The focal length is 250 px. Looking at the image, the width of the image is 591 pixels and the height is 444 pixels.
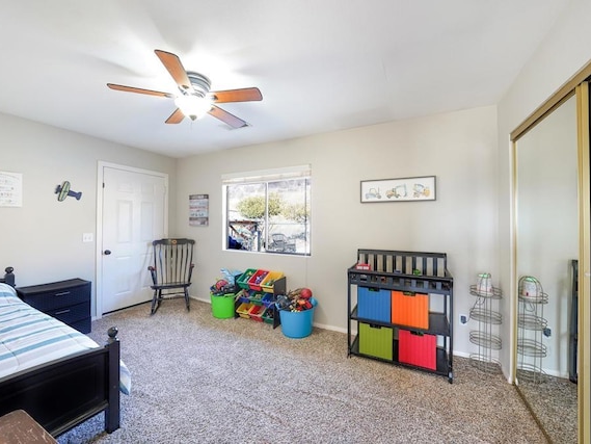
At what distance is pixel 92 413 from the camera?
1.45 metres

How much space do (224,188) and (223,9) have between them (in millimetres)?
2794

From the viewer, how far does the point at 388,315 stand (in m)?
2.37

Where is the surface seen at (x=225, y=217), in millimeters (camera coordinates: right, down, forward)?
(-1120, -69, 3999)

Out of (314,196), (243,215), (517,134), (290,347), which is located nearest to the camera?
(517,134)

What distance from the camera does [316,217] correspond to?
3212 millimetres

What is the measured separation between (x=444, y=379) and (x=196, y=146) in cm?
401

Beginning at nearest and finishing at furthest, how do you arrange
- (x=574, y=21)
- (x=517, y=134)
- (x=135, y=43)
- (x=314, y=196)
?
(x=574, y=21) → (x=135, y=43) → (x=517, y=134) → (x=314, y=196)

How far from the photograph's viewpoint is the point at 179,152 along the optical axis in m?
4.04

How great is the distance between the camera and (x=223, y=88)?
212 cm

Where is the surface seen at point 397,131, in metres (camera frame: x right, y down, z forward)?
(1.12, -0.99, 2.76)

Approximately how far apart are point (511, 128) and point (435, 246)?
1196mm

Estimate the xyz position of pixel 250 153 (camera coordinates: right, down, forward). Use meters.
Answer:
(-0.66, -1.02, 3.69)

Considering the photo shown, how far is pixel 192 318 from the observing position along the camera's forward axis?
339 centimetres

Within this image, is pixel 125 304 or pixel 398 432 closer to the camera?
pixel 398 432

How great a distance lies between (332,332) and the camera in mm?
3039

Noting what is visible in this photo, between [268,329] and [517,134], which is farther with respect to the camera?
[268,329]

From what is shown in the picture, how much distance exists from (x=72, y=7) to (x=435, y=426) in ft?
10.7

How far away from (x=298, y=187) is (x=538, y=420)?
9.63ft

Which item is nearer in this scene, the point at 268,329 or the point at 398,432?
the point at 398,432

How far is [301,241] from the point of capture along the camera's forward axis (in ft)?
11.2

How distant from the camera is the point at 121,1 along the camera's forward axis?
129cm

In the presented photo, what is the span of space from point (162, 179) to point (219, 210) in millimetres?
1191
